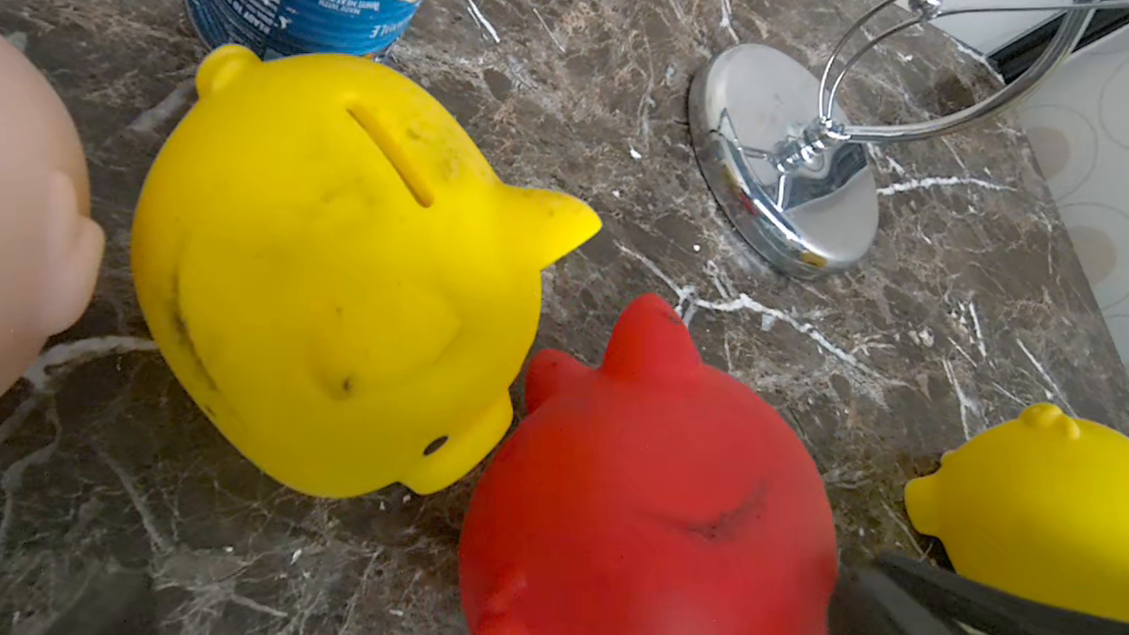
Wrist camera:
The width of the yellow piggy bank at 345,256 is 9.7 centimeters.
